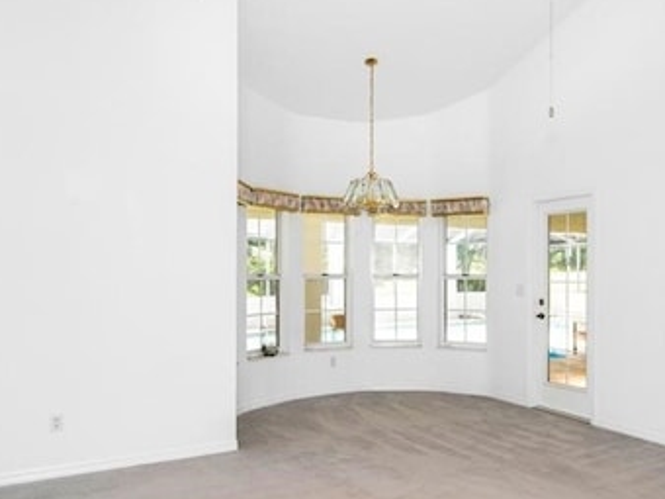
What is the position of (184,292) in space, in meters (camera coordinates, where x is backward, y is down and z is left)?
(-4.72, 0.33, 1.07)

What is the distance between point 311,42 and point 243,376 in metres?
3.29

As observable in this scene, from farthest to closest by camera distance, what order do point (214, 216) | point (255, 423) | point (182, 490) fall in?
point (255, 423)
point (214, 216)
point (182, 490)

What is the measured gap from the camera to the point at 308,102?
6620 millimetres

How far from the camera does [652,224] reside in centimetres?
458

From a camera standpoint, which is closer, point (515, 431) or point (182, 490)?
point (182, 490)

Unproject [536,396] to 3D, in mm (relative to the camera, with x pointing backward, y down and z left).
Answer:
(-5815, 1487, -2075)

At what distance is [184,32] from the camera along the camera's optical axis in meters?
4.75

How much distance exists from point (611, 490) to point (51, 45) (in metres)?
4.69

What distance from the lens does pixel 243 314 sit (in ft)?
20.4

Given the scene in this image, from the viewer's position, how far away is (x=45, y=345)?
4352mm

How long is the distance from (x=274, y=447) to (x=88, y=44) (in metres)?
3.24

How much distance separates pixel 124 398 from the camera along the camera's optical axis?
4549 millimetres

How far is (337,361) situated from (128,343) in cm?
290

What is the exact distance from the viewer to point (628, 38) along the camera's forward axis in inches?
189

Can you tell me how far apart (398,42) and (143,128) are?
8.06 feet

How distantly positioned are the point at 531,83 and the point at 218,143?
3190mm

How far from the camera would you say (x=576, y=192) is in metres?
5.31

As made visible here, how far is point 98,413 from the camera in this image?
4479mm

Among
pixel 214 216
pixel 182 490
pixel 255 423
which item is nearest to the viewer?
pixel 182 490

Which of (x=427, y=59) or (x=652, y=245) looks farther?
(x=427, y=59)

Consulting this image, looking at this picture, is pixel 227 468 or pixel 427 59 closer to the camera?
pixel 227 468

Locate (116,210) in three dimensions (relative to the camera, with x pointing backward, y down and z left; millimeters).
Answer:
(-4536, -271, 1484)
